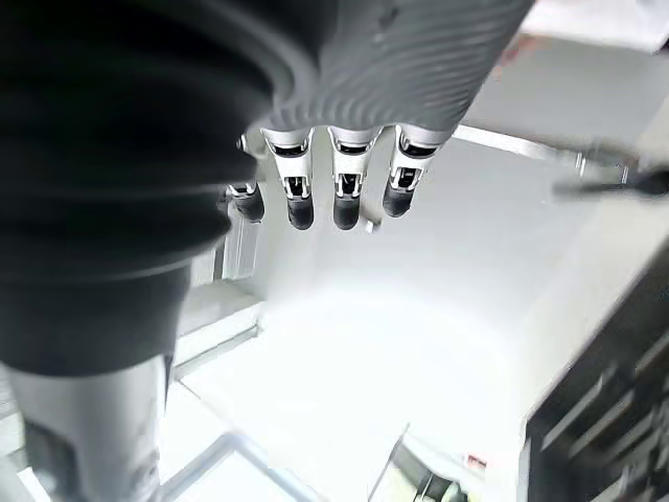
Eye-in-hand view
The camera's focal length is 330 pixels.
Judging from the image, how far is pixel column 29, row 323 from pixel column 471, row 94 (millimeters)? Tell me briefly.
It comes to 115 mm.

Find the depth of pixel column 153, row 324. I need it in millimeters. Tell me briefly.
Estimated at 66 mm.

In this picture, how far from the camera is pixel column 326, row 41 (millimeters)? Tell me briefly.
Roughly 71 mm from the viewpoint.

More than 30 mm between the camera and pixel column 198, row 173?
Yes.

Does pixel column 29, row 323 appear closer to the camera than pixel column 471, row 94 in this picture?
Yes.

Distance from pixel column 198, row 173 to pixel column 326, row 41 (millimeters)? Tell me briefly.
About 40 mm, straight-line.

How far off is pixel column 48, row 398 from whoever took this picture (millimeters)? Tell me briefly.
61 mm.

